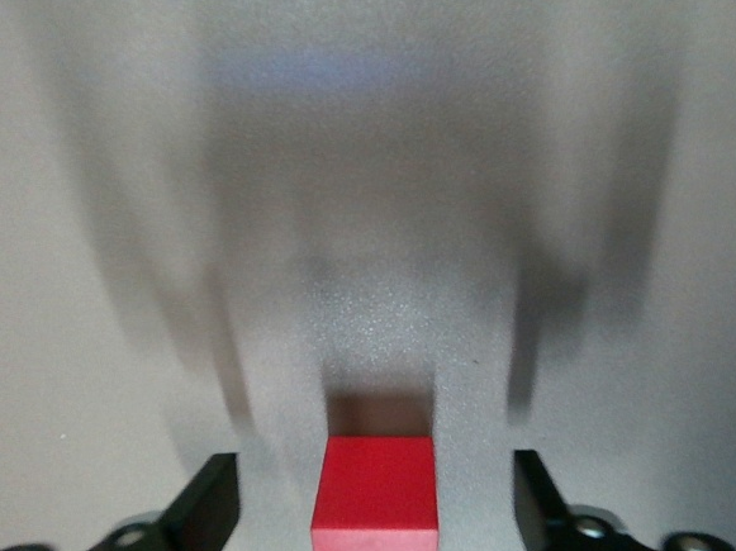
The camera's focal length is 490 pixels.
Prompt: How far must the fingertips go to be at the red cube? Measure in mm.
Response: I'd put it at 31 mm.

